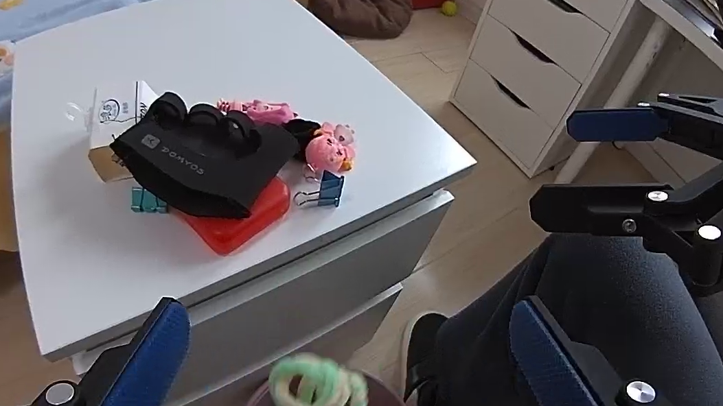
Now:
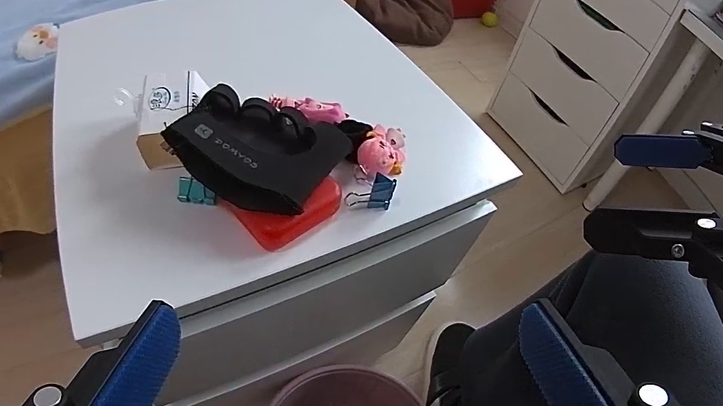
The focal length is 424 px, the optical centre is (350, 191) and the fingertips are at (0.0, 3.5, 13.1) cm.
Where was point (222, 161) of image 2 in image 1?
[169, 169]
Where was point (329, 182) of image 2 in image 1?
[277, 182]
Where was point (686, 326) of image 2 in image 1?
[658, 305]
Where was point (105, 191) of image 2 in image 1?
[62, 206]
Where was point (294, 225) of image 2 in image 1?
[243, 229]
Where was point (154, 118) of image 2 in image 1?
[104, 131]
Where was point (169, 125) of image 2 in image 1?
[117, 137]
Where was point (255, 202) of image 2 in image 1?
[204, 208]
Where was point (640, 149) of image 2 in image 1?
[592, 124]
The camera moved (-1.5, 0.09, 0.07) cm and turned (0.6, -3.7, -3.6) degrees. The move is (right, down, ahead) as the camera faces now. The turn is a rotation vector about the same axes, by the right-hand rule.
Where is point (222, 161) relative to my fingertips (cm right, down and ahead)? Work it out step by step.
In image 1: (169, 169)
Lens distortion: too large to triangulate
Depth by eye ≈ 23.4 cm
Right of the camera ≈ -7.3 cm
Down from the camera ≈ -1.7 cm
Offset = (right, down, depth) − fingertips = (-7.3, -1.7, 23.4) − (0.0, 3.5, 13.1) = (-7.3, -5.2, 10.3) cm
If I closed now, would that point be between the fingertips? no
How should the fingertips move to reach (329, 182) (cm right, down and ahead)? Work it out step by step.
In image 1: (277, 182)
Lens distortion: small
With the camera's turn undone = (277, 182) rotated by (-0.6, 3.7, 3.6) degrees = (305, 183)
Parallax in x = 305 − 329 = -24 px
Pixels from centre = 305 − 350 = -45 px
Depth = (focal length × move right − pixels from centre × move ahead) ÷ parallax = (424 × (-1.5) − (-45) × 0.07) ÷ (-24) = (-636 − (-3.15)) ÷ (-24) = -632.85 ÷ (-24) = 26.4 cm
Right of the camera = (x − centre x) × depth ÷ focal length = (329 − 350) × 26.4 ÷ 424 = -1.3 cm
Down from the camera = (y − centre y) × depth ÷ focal length = (182 − 191) × 26.4 ÷ 424 = -0.6 cm
Offset = (right, down, depth) − fingertips = (-1.3, -0.6, 26.4) − (0.0, 3.5, 13.1) = (-1.3, -4.1, 13.3) cm
If I closed now, would that point be between the fingertips? no
